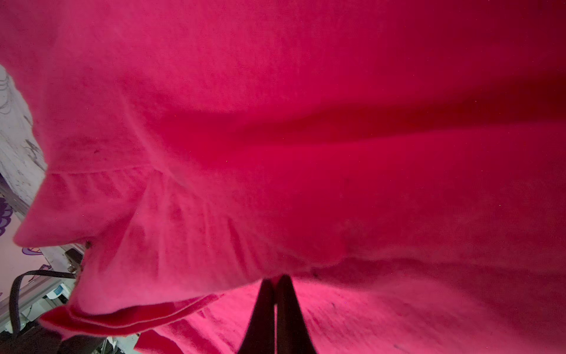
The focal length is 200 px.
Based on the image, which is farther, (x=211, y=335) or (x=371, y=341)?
(x=211, y=335)

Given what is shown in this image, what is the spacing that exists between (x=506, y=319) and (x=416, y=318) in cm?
2.7

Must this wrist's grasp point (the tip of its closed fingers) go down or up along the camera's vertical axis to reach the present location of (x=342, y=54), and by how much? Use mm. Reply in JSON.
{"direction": "up", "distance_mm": 81}

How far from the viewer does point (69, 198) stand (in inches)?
4.08

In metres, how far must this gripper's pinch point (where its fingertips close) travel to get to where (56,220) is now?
0.13

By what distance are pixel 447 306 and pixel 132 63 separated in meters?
0.14

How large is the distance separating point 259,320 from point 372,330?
60mm

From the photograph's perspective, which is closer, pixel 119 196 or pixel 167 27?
pixel 167 27

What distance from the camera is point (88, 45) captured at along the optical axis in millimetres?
76

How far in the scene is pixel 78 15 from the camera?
7.1 centimetres

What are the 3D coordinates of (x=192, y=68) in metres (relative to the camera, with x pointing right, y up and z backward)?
(-0.029, 0.032, -0.066)

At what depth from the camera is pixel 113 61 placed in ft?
0.25

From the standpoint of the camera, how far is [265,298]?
7.7 centimetres

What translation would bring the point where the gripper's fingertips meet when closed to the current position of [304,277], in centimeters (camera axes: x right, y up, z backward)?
(1.2, 0.4, -0.1)

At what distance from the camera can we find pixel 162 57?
0.224 ft

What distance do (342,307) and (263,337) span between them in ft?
0.17

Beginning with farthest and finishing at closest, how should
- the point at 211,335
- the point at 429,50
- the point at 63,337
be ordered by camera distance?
the point at 211,335 > the point at 63,337 > the point at 429,50

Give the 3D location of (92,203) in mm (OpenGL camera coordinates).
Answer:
(-99, -15, -105)

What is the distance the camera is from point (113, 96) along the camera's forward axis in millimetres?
83

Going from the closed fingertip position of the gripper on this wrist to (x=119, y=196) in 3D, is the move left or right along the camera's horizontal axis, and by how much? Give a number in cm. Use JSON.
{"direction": "left", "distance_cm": 8.3}

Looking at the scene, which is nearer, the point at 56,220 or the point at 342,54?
the point at 342,54

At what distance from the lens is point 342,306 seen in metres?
0.10

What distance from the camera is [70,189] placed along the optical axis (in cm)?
10.2

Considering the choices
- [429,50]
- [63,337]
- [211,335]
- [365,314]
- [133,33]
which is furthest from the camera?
[211,335]

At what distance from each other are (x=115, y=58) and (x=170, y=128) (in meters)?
0.03

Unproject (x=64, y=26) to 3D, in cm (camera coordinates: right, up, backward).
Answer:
(-8.1, 5.2, -7.5)

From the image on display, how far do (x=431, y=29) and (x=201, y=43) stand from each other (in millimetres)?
62
